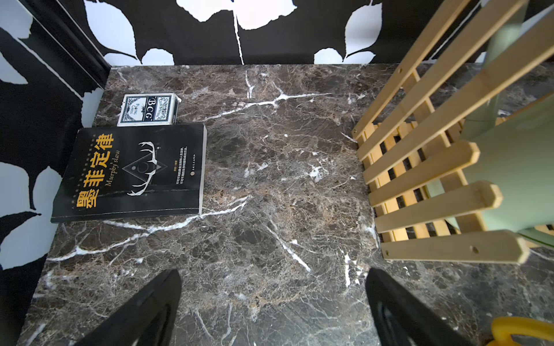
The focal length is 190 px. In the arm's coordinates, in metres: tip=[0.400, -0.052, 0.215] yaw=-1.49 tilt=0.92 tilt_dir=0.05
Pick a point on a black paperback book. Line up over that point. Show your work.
Black paperback book: at (135, 169)
Where the gripper would land: (266, 271)
Error right in the picture: about -0.208 m
Error up in the picture: about 0.135 m
Picture right, in the arm's axes = (cos(yaw), sin(yaw)) = (cos(-1.49), sin(-1.49)) = (0.081, -0.997)
Picture up, in the arm's axes = (-sin(yaw), cos(yaw)) = (0.997, 0.081)
Move = error right * picture right + error up * picture up = -0.208 * (0.081, -0.997) + 0.135 * (0.997, 0.081) = (0.118, 0.218) m
Goal = tip + move = (0.400, -0.052) + (0.118, 0.218) = (0.518, 0.166) m
Distance to move = sqrt(0.118^2 + 0.218^2) = 0.248 m
Lined up already (within 0.02 m)? 0.248 >= 0.02, so no
